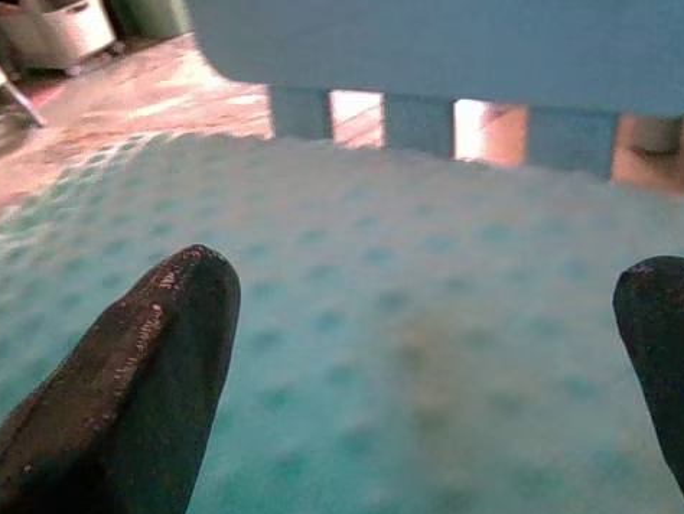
[request] What distance separates the surface at x=159, y=224 from the camera? Don't use digits.
[reply] twenty-four centimetres
[request] Compute the norm of the vector from the surface at x=501, y=316 to the pillow at x=423, y=374. Don't use digits.
[reply] three centimetres
[request] the depth at the pillow at x=423, y=374? Don't use digits.
[reply] fifteen centimetres
